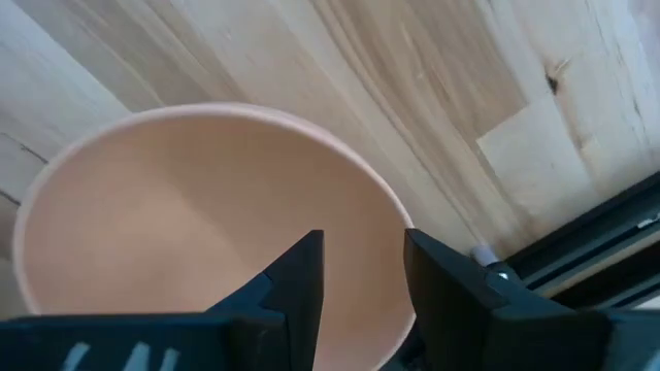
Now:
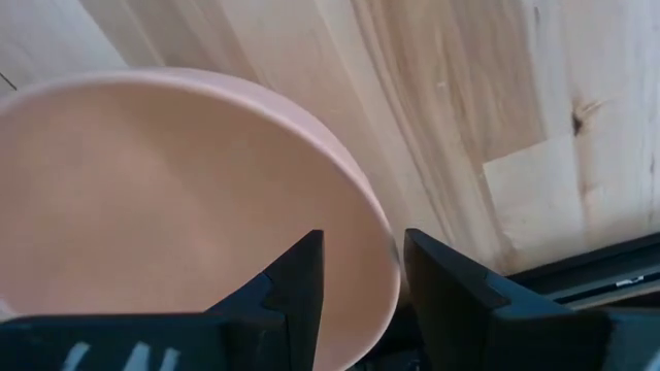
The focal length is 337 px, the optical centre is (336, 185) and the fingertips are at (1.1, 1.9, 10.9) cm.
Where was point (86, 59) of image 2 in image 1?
[97, 117]
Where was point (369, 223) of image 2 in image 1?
[390, 215]
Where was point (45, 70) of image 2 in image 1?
[69, 137]
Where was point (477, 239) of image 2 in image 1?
[493, 214]
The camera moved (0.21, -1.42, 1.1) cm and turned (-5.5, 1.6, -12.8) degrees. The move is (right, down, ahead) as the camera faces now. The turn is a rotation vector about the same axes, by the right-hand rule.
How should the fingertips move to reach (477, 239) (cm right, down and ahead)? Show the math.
In image 1: (493, 214)
Lens distortion: small
With the camera's turn undone = (493, 214) rotated by (5.5, -1.6, 12.8) degrees = (474, 214)
Parallax in y = 214 − 239 = -25 px
Pixels from centre = 214 − 185 = 29 px
Depth = (focal length × move down − pixels from centre × move ahead) ÷ parallax = (337 × (-1.42) − 29 × 1.1) ÷ (-25) = (-478.54 − 31.9) ÷ (-25) = -510.44 ÷ (-25) = 20.4 cm
Right of the camera = (x − centre x) × depth ÷ focal length = (477 − 336) × 20.4 ÷ 337 = 8.5 cm
Down from the camera = (y − centre y) × depth ÷ focal length = (239 − 185) × 20.4 ÷ 337 = 3.3 cm
Offset = (right, down, depth) − fingertips = (8.5, 3.3, 20.4) − (1.1, 1.9, 10.9) = (7.4, 1.4, 9.5) cm
Between the fingers? no
